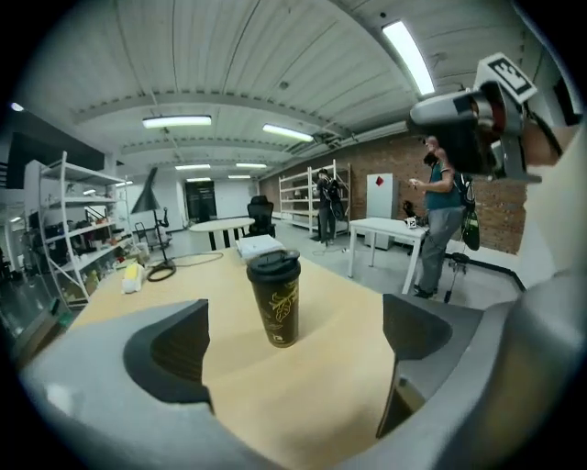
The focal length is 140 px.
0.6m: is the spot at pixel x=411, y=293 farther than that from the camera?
Yes.

